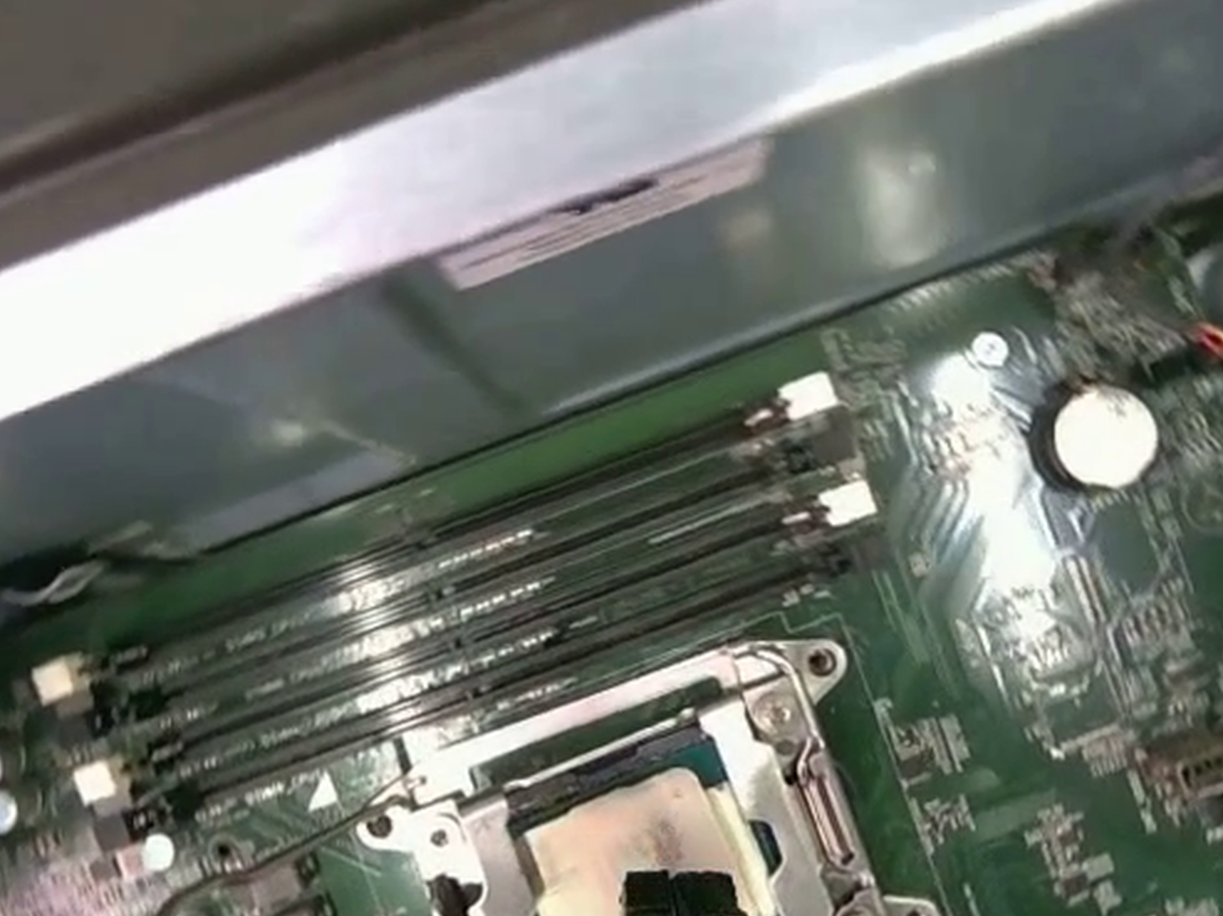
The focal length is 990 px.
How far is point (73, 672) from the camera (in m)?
0.179
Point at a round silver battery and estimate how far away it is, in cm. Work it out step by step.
Location: (1100, 434)
Edges: (1050, 436), (1159, 436)
Size in the image = 1159 − 1050 = 109 px
Physical size ≈ 2.1 cm
Depth = focal length × physical size / size in the image = 990 × 2.1 / 109 = 19.1 cm
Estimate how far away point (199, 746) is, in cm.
19.4
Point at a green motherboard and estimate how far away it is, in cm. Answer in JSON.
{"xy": [1065, 682], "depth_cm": 19.6}
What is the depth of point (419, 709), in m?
0.196
